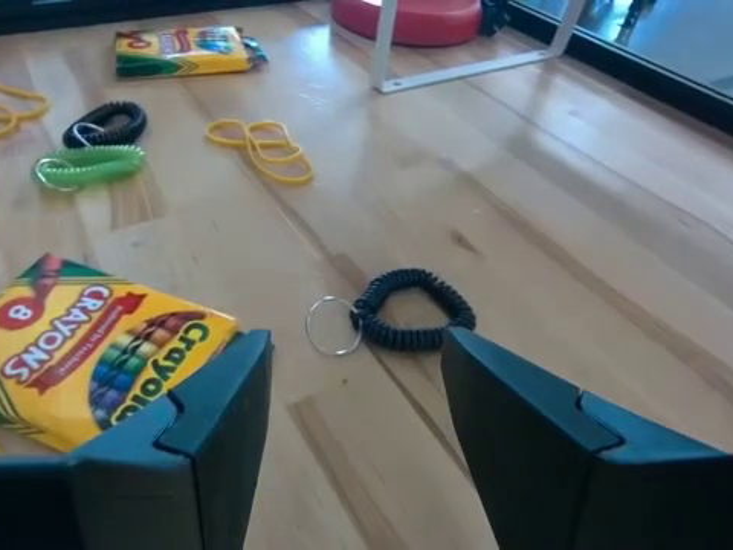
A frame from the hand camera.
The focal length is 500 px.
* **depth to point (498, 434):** 8.3 centimetres
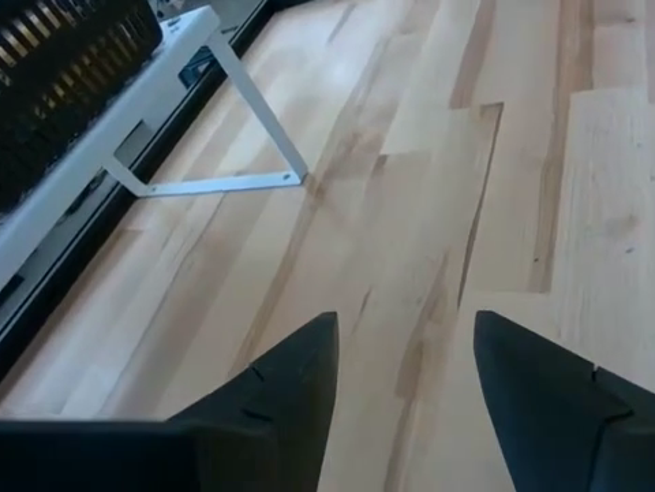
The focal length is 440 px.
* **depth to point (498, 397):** 8.7 centimetres
